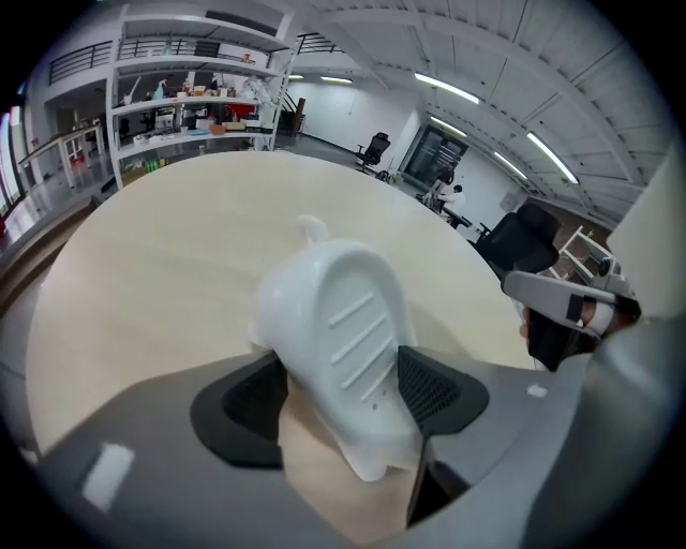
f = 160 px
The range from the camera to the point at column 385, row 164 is four hundred twenty-six centimetres.
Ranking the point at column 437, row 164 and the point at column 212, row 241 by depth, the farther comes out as the point at column 437, row 164.
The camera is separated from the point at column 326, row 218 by twenty-nine centimetres.
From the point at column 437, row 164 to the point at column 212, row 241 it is six hundred ninety-five centimetres.
